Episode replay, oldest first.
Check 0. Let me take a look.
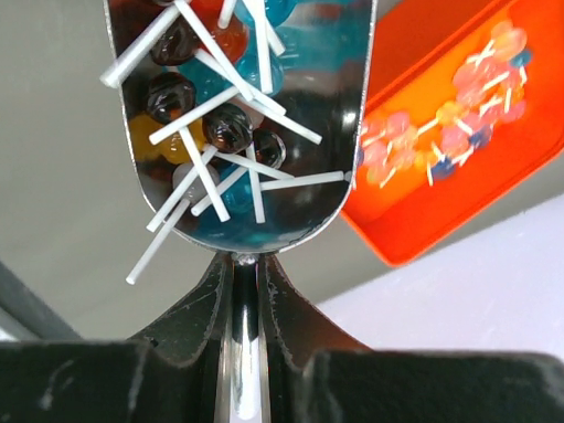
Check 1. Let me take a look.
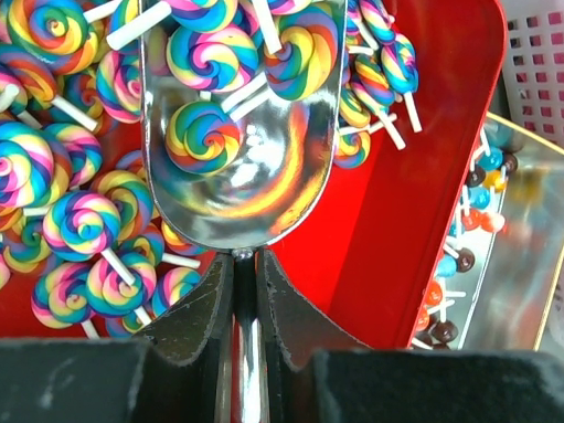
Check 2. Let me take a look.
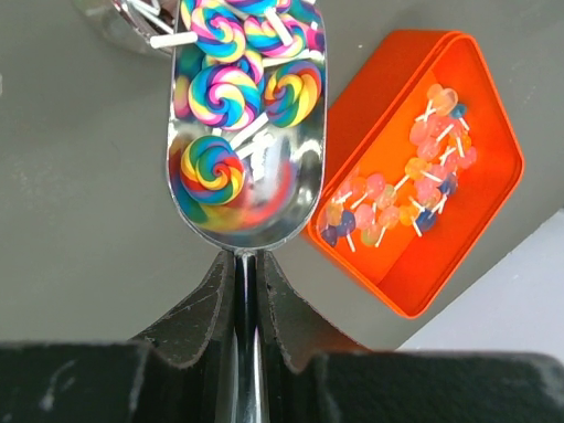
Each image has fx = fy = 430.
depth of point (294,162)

13.5cm

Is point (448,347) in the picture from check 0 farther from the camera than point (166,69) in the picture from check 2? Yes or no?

Yes

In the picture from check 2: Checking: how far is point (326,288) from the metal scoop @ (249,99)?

30.8cm

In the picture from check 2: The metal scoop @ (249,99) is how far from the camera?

12.8cm

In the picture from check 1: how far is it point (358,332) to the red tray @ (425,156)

8.9cm

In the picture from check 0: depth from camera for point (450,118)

36.5cm

